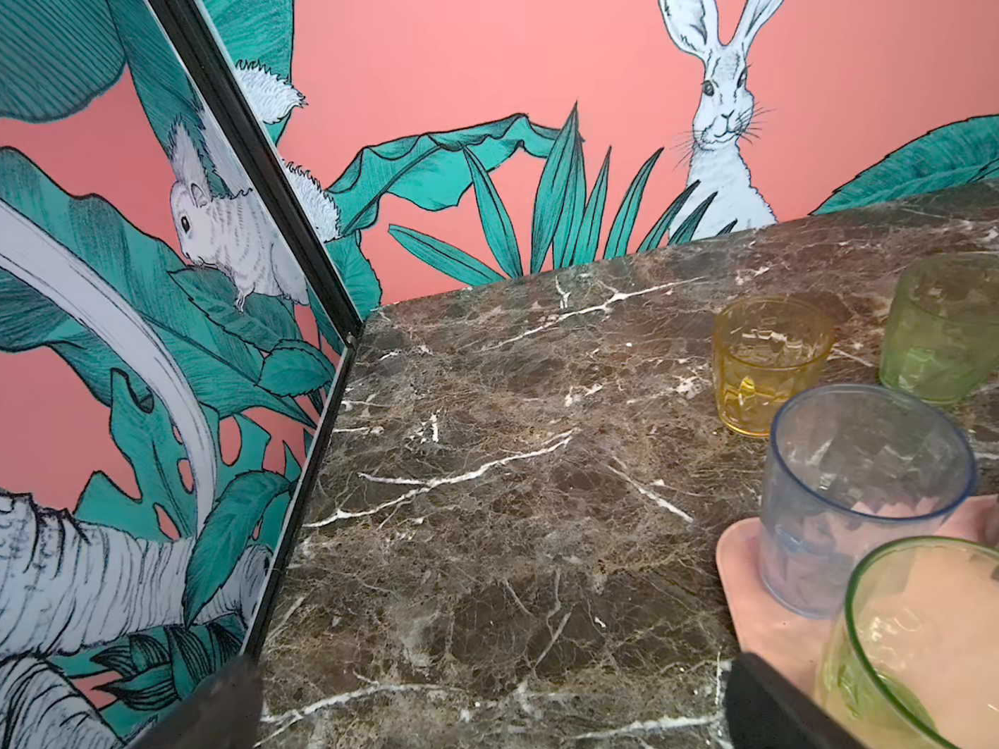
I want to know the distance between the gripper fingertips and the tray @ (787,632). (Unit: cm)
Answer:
31.1 centimeters, roughly.
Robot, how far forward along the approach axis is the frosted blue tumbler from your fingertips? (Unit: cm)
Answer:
Looks like 16.3 centimeters.
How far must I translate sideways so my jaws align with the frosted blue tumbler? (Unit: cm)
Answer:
Maybe 22.0 centimeters to the right.
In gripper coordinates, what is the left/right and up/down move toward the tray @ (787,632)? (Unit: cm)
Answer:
It's 20.1 centimeters to the right and 17.8 centimeters down in the gripper's frame.
